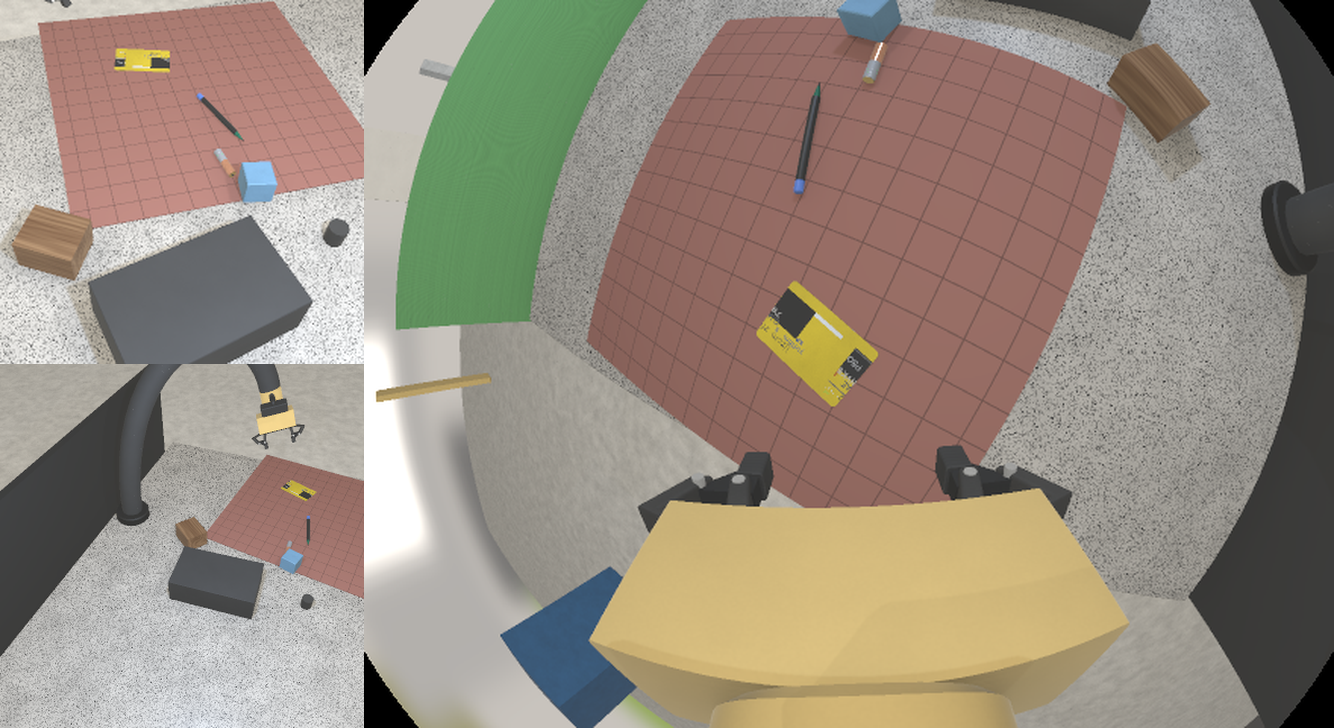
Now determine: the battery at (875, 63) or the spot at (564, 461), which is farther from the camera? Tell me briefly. The spot at (564, 461), by depth.
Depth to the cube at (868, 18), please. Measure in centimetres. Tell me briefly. 18.5 centimetres from the camera.
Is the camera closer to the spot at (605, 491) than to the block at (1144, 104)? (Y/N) N
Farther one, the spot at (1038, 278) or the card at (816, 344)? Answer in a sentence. The card at (816, 344), it's more distant.
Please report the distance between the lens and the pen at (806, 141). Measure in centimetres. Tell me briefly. 23.7 centimetres.
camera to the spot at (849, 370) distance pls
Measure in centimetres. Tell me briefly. Depth: 25.3 centimetres.
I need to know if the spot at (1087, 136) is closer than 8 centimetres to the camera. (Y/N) N
